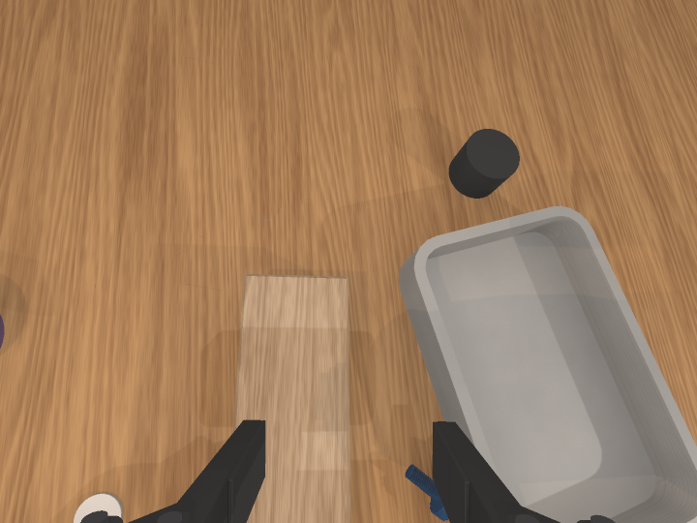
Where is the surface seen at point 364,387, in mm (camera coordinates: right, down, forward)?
(9, 75, 227)

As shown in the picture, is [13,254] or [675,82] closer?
[13,254]

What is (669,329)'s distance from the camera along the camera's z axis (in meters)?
0.269

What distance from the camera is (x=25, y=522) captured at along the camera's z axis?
185 millimetres

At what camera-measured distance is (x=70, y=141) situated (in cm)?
24.1

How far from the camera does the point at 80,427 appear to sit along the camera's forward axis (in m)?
0.200

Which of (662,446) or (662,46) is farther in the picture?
(662,46)

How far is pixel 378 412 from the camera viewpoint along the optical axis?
22.4cm

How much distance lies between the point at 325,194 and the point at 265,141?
2.17 inches

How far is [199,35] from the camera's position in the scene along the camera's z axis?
0.912ft

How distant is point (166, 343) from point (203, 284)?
3.8 centimetres

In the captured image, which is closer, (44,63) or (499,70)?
(44,63)

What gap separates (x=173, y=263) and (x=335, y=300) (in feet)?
0.335

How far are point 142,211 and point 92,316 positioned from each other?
67mm

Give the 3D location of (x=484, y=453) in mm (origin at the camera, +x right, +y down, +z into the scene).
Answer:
(69, 98, 195)

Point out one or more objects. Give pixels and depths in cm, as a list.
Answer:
- block [297, 394]: 19.2 cm
- tray [550, 370]: 24.4 cm
- coin [99, 504]: 19.0 cm
- cylinder [483, 163]: 24.9 cm
- bolt [428, 488]: 20.5 cm

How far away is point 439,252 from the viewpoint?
24.2cm

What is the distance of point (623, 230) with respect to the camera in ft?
0.939
